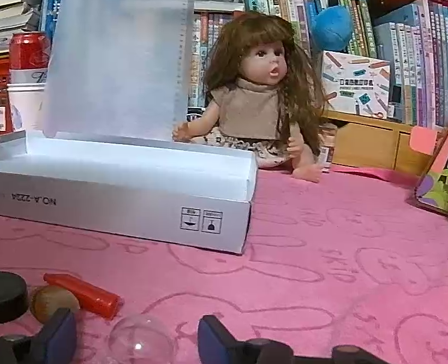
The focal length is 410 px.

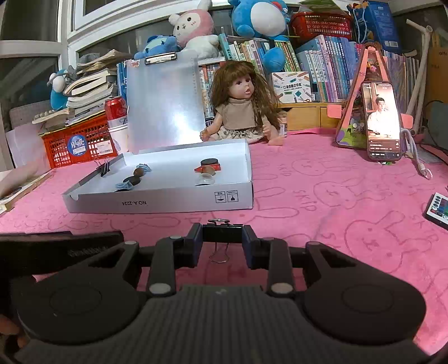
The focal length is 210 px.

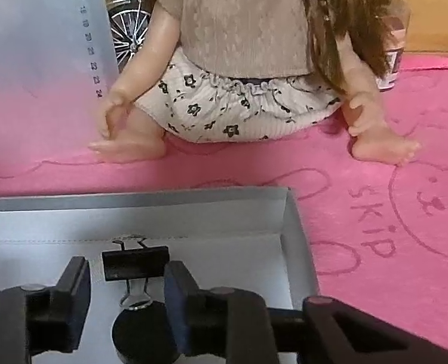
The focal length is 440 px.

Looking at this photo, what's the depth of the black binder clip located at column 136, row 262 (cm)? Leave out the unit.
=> 21.9
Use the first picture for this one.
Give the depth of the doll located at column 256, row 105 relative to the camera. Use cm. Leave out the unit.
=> 57.1
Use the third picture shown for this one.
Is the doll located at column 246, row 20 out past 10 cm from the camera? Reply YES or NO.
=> YES
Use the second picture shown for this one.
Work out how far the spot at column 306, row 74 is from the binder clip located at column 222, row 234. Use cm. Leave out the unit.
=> 59.5
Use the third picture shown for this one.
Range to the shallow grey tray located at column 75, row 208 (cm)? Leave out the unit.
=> 23.3
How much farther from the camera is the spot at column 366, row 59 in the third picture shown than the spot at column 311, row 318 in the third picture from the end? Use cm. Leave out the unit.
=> 8.4
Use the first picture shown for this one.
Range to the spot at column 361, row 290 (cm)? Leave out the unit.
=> 24.3
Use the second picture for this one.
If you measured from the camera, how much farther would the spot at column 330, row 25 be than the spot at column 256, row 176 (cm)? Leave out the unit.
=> 15.0
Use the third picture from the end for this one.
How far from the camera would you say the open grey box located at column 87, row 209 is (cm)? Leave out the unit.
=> 26.9
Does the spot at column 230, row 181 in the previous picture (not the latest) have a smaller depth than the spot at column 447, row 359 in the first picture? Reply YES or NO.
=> NO
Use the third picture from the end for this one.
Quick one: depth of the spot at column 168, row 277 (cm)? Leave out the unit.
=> 22.8
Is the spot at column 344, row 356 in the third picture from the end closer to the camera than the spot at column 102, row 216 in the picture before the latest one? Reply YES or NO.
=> YES
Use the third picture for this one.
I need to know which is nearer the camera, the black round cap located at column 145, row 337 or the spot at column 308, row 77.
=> black round cap located at column 145, row 337
